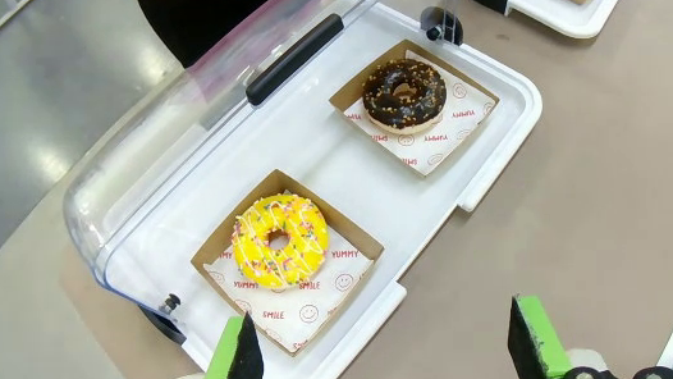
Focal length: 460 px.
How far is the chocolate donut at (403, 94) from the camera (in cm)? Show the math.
True size ≈ 9.1 cm
Edges: (362, 96), (445, 96)
Size in pixels = 445 - 362 = 83 px
Distance from the camera = focal length · true size / size in pixels = 460 · 9.1 / 83 = 50.4 cm
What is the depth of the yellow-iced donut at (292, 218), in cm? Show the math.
True size ≈ 9.2 cm
Edges: (233, 241), (328, 241)
Size in pixels = 328 - 233 = 95 px
Distance from the camera = focal length · true size / size in pixels = 460 · 9.2 / 95 = 44.5 cm
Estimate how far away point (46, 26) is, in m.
2.090
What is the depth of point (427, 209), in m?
0.464
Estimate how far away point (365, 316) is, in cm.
40.0
